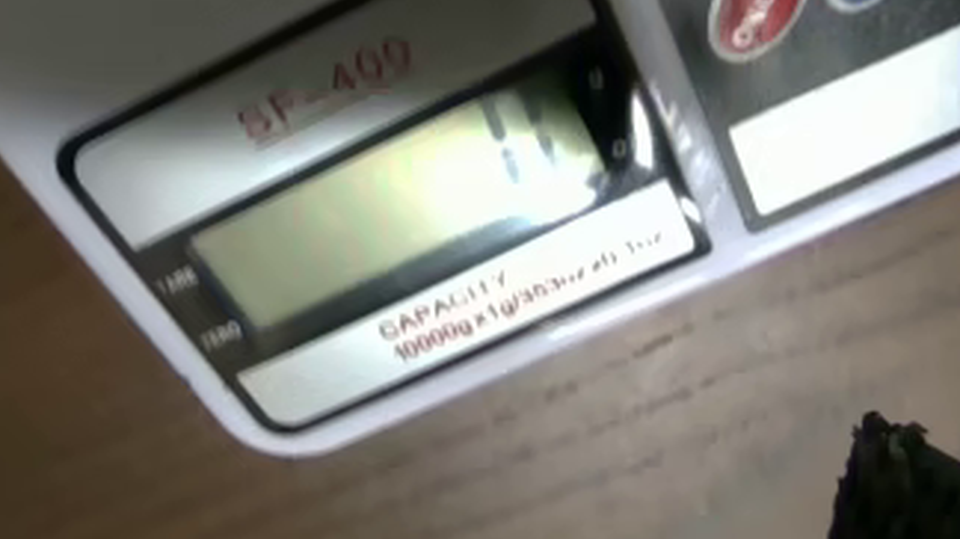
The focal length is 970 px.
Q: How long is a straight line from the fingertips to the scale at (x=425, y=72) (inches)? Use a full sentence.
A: The scale is located 1.9 in from the end effector's fingertips.
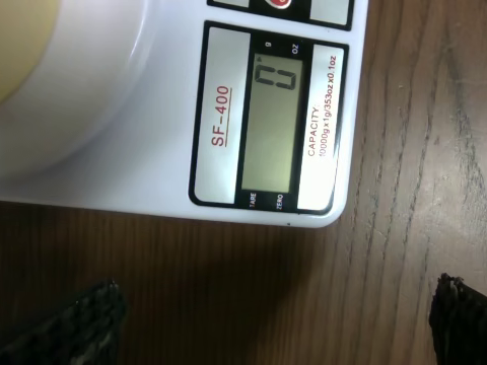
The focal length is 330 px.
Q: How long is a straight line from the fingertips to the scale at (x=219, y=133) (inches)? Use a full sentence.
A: The scale is located 2.5 in from the end effector's fingertips.
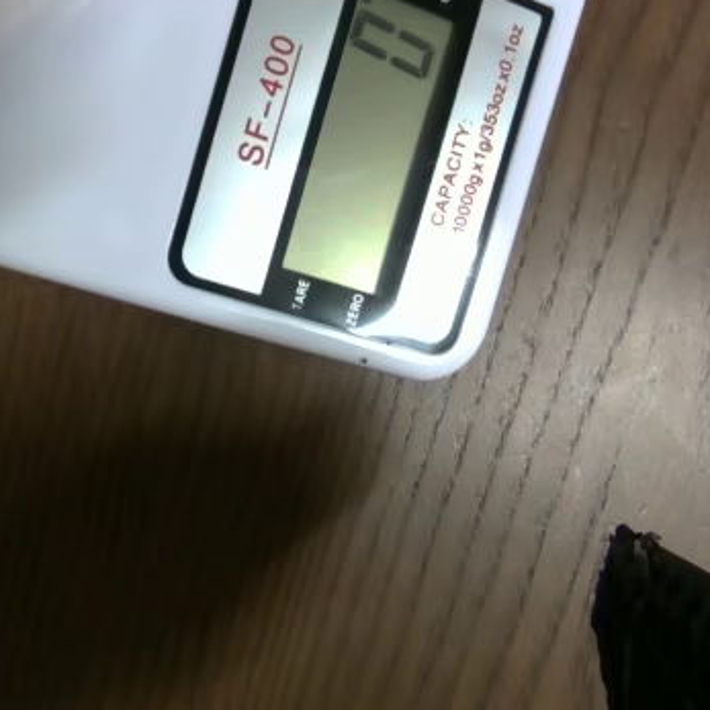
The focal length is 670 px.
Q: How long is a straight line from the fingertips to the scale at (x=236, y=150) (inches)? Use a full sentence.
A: The scale is located 2.8 in from the end effector's fingertips.
